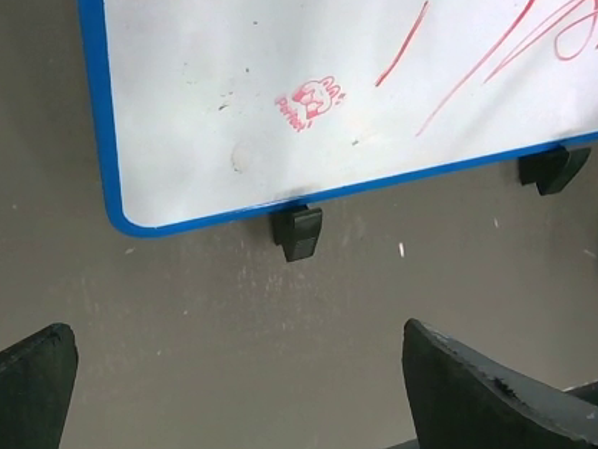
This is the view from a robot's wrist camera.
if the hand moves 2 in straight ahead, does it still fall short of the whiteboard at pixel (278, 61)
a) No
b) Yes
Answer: b) Yes
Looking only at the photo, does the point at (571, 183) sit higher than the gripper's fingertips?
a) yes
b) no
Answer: a) yes
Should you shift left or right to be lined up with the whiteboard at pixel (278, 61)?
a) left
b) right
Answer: b) right
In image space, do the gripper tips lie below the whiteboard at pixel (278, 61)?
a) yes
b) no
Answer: a) yes
